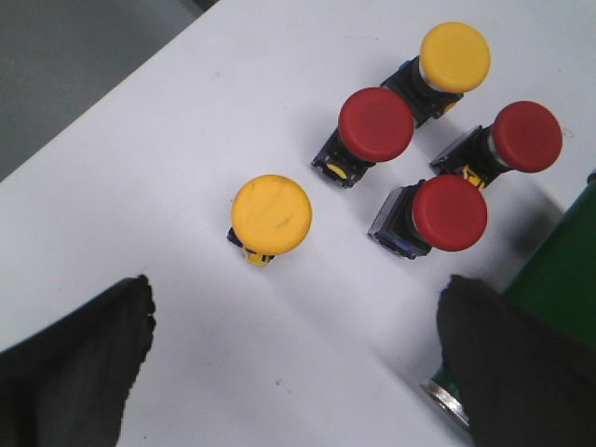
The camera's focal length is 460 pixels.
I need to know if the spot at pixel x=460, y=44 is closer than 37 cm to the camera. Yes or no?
yes
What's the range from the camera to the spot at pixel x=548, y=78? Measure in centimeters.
I'd say 33.2 cm.
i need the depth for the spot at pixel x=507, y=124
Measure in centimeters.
23.8 cm from the camera.
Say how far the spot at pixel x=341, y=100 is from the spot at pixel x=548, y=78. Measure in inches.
Approximately 6.1 in.
